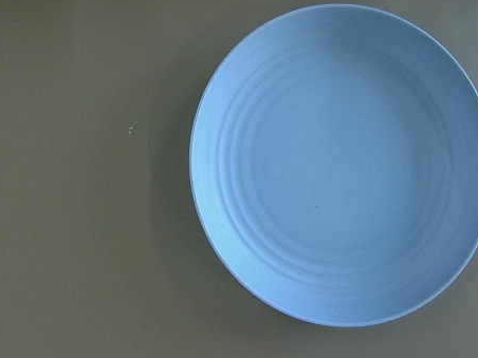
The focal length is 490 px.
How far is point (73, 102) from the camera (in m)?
0.34
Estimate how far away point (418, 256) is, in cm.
36.4
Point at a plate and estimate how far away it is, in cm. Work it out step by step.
Pixel: (342, 164)
Endpoints: (342, 4), (342, 326)
Size in pixels = 326 - 4 = 322 px
Real size ≈ 22.5 cm
Distance = focal length · real size / size in pixels = 490 · 22.5 / 322 = 34.2 cm
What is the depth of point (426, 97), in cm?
38.3
